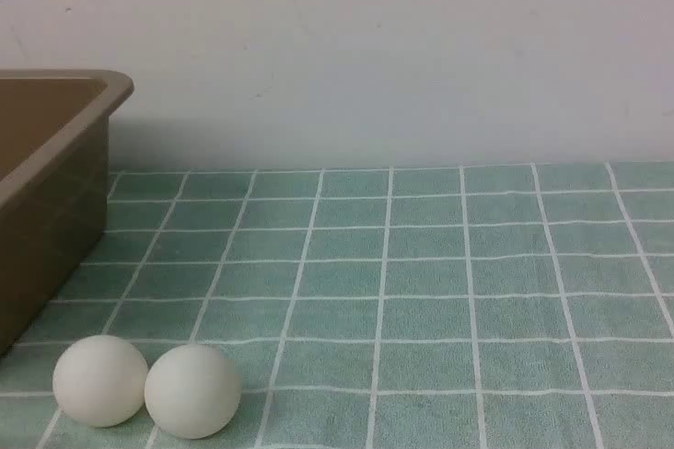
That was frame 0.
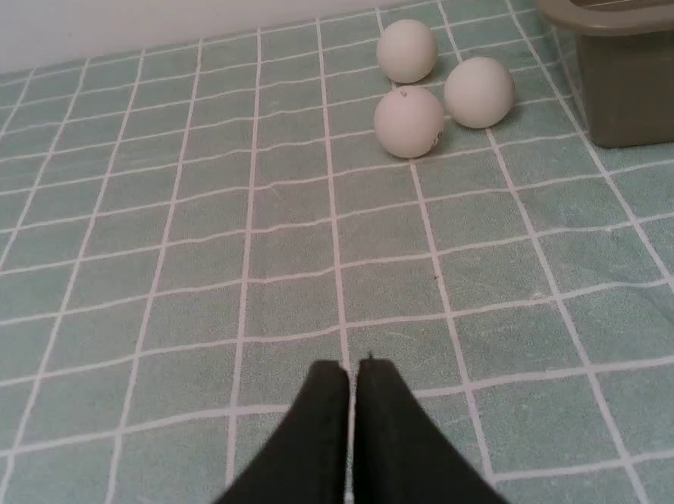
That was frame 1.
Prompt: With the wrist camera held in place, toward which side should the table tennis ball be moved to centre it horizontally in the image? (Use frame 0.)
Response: right

